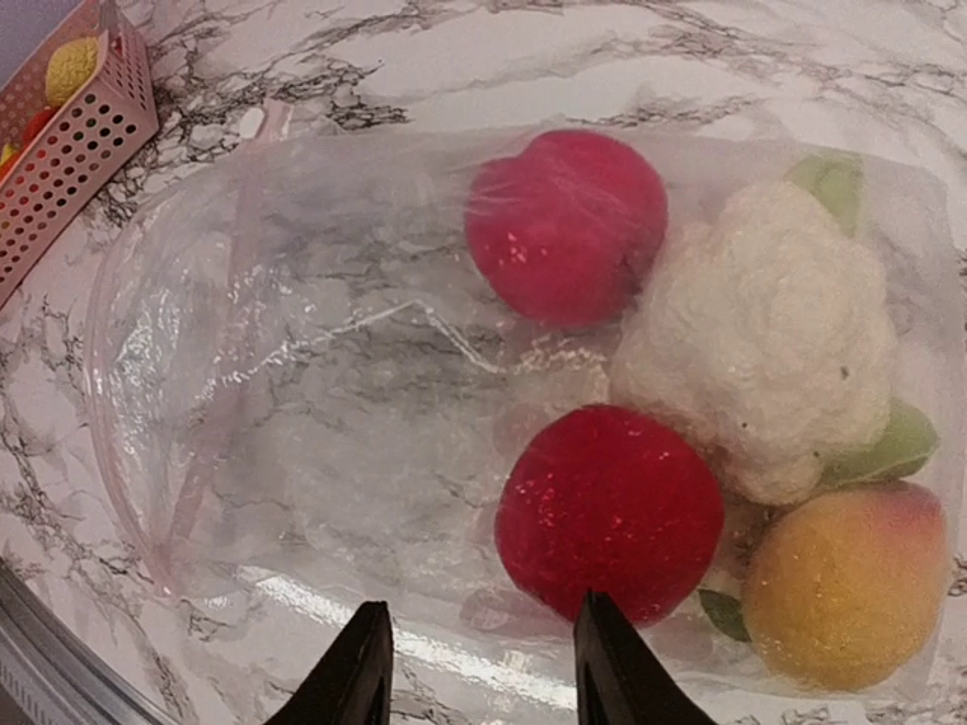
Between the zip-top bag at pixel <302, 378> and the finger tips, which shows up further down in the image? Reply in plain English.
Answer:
In the image, the finger tips appear further down.
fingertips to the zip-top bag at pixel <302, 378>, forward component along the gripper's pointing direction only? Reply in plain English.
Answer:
The axial distance from the jaws to the zip-top bag at pixel <302, 378> is 6 inches.
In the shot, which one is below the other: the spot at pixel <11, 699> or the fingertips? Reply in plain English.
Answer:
The spot at pixel <11, 699> appears below the fingertips in the shot.
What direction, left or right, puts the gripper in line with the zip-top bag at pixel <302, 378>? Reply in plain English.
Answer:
Relative to my fingers, the zip-top bag at pixel <302, 378> is on my left.
